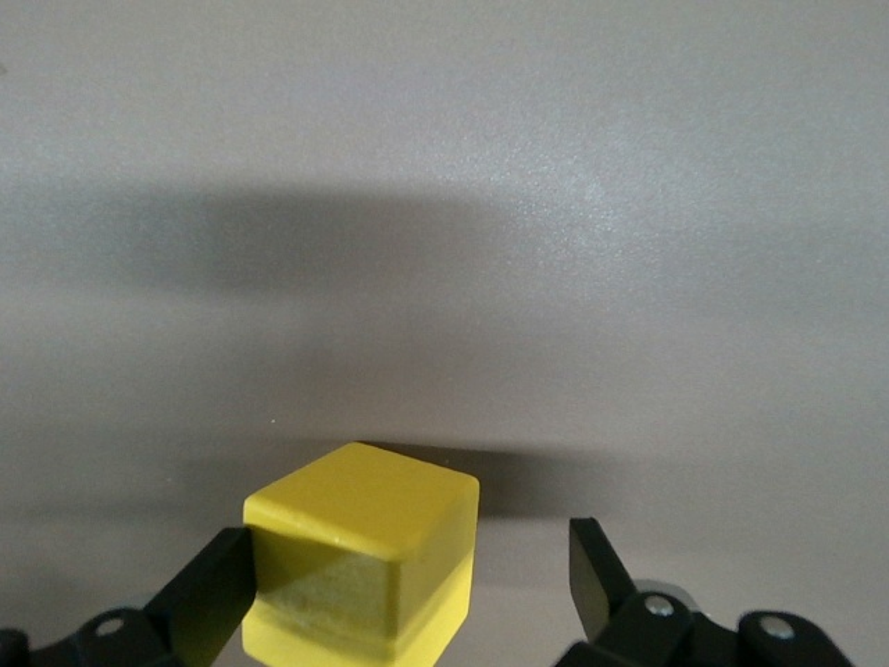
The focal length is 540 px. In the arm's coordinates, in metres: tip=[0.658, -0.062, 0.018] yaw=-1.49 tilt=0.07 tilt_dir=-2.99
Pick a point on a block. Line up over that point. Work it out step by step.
Block: pixel (364, 563)
Spot straight below the gripper: (412, 531)
Gap right in the picture ~ -0.010 m
Gap up in the picture ~ 0.012 m (measured in the arm's xy plane; from this camera angle, the point appears below the landing spot)
Picture right, in the arm's axes = (cos(yaw), sin(yaw)) = (cos(-1.49), sin(-1.49)) = (0.081, -0.997)
Picture up, in the arm's axes = (-sin(yaw), cos(yaw)) = (0.997, 0.081)
Move = gap right * picture right + gap up * picture up = -0.010 * (0.081, -0.997) + 0.012 * (0.997, 0.081) = (0.011, 0.011) m
Target = tip + move = (0.658, -0.062) + (0.011, 0.011) = (0.669, -0.051) m
Length of the move = sqrt(0.011**2 + 0.011**2) = 0.016 m
Already lined up (within 0.02 m)? 0.016 < 0.02, so yes
